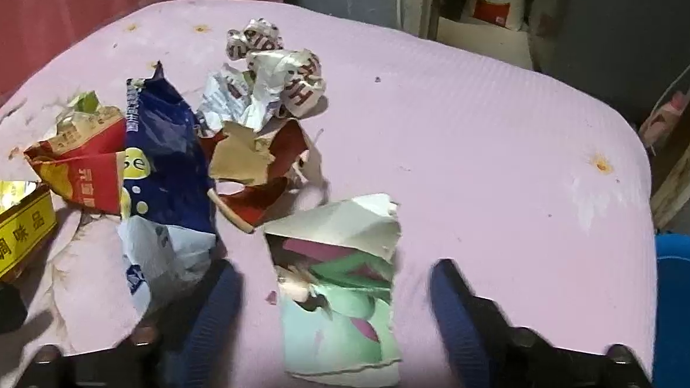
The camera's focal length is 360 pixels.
Operator: Would you mind estimating how wide the green-and-white torn paper packet is, in inches?
Robot: Approximately 1.4 in.
